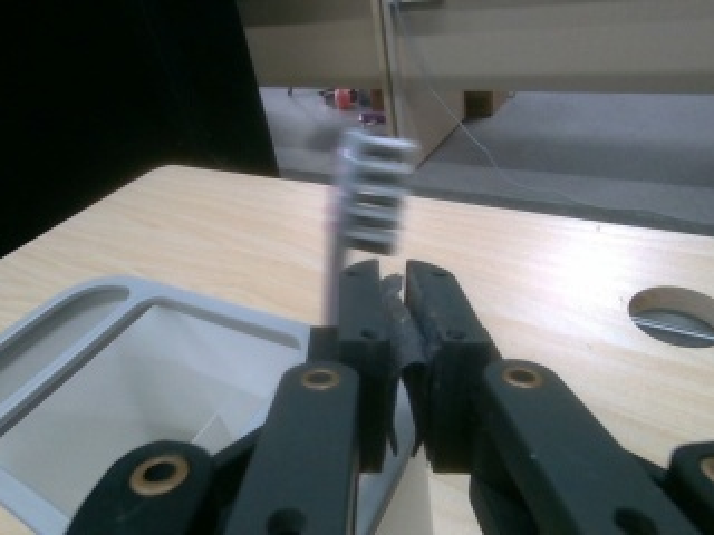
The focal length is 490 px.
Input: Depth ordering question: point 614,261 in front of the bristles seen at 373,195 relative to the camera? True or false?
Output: False.
